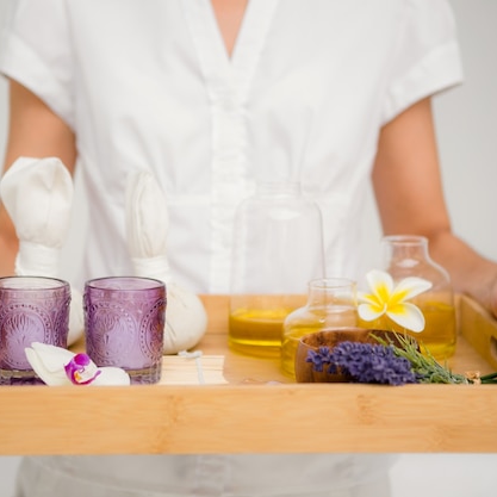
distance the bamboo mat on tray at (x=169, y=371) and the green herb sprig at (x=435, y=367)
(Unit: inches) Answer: 7.0 in
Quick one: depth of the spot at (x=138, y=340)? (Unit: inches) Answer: The camera is 37.2 in from the spot at (x=138, y=340).
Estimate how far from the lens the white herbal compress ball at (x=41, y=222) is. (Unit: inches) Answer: 39.5 in or so.
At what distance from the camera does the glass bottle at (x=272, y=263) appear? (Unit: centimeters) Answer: I'd estimate 112.9 cm.
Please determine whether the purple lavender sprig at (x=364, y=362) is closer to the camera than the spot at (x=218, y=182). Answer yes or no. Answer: yes
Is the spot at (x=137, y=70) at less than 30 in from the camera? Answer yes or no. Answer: no
